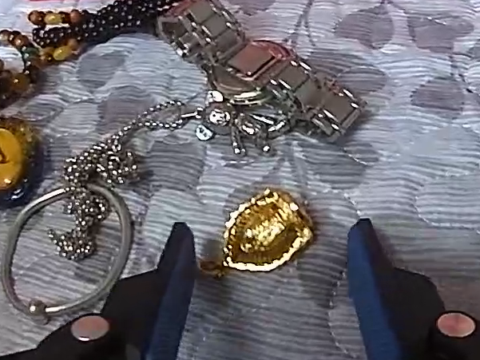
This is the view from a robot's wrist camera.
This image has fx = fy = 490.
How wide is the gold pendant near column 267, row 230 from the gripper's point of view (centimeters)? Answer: 1.9 centimeters
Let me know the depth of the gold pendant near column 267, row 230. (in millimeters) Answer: 127 millimeters
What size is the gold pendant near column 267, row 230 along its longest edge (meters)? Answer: 0.033 meters
